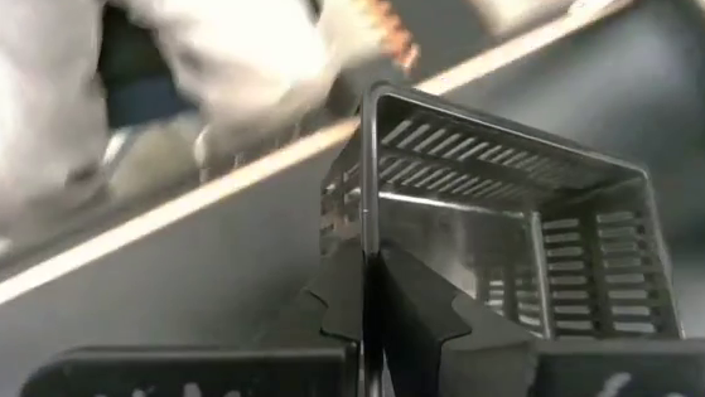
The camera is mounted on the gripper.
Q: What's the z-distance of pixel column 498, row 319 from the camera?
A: Close to 6.6 cm.
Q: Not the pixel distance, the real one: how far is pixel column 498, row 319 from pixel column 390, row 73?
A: Roughly 27.2 cm.
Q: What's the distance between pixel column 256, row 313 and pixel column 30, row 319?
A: The distance is about 12.9 cm.
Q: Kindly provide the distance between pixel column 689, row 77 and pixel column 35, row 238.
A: Estimated: 60.8 cm.
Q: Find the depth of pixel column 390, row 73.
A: Maybe 31.3 cm.
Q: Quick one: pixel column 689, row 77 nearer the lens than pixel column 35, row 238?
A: nope
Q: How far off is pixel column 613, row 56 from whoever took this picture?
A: That's 42.8 cm.
